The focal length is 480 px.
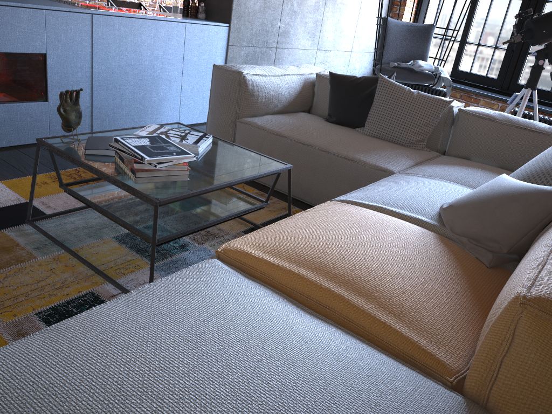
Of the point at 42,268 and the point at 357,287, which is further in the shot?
the point at 42,268

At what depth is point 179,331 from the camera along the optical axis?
1019 millimetres

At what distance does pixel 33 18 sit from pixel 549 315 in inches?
118

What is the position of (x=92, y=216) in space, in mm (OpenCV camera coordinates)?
(-868, 30, 2267)

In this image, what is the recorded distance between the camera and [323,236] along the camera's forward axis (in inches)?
59.9

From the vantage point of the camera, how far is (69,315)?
1.59 metres

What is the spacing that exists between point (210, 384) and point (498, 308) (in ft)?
2.04

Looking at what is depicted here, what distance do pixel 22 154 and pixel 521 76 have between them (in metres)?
4.88

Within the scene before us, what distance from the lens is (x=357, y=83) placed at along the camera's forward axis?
3080mm

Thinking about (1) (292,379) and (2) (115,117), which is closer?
(1) (292,379)

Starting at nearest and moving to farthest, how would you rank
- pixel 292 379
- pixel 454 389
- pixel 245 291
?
pixel 292 379, pixel 454 389, pixel 245 291

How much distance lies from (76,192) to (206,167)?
585 mm

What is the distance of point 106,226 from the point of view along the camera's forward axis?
2201mm

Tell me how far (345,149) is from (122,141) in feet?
4.31

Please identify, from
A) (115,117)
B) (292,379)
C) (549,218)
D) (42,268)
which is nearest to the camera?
(292,379)

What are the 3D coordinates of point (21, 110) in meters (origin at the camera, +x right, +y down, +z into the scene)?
(-1.55, -0.61, 2.92)

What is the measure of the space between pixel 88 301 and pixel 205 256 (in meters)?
0.55

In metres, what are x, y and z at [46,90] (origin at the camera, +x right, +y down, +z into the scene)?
(-1.45, -0.75, 3.01)

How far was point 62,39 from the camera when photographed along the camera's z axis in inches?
117

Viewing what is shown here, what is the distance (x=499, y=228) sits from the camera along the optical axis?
159 cm

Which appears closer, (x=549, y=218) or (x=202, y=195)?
(x=549, y=218)

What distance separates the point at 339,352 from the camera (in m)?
1.05

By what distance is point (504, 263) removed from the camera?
1.59 metres
